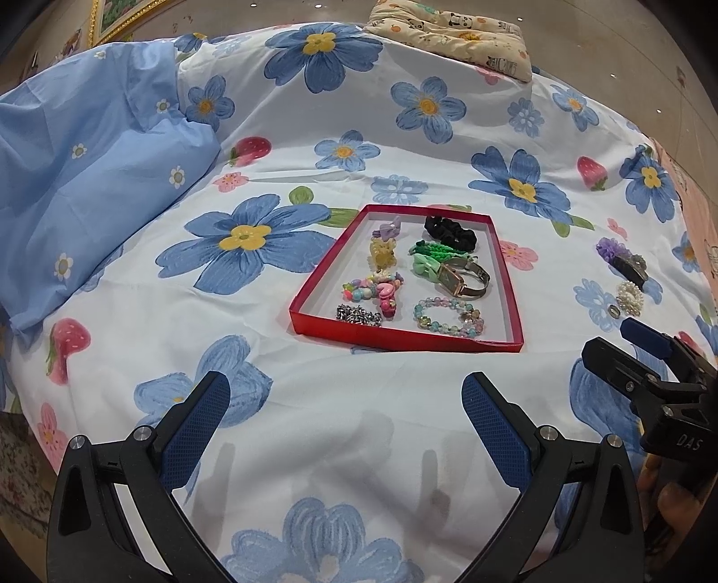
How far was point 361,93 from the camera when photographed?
492 millimetres

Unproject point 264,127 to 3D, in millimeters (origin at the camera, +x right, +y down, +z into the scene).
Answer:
(-196, -405, 560)

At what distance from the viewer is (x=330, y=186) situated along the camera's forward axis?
51.6 cm

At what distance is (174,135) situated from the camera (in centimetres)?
47.8

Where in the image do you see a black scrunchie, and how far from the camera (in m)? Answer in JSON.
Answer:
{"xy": [451, 231], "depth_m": 0.379}

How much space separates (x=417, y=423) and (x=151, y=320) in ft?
0.93

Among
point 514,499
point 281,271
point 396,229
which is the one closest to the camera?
point 514,499

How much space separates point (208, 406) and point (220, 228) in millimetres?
396

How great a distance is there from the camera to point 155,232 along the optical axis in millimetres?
409

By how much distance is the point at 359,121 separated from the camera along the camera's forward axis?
536 mm

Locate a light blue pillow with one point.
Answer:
[90, 179]

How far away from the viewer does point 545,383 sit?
0.520 feet

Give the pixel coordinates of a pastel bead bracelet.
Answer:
(448,317)

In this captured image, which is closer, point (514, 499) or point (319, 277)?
point (514, 499)

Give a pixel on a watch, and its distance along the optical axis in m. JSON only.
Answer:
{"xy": [461, 280], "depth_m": 0.271}

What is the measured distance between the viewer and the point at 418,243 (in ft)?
1.18

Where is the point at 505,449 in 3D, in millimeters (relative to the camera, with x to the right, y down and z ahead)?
(50, 48, 66)

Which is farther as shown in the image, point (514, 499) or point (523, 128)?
point (523, 128)

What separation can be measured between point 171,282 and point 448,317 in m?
0.33

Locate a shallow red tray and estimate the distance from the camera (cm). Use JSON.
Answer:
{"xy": [322, 269], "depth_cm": 31.4}

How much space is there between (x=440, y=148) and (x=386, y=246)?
1.243 feet

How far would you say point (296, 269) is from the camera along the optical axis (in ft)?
1.07
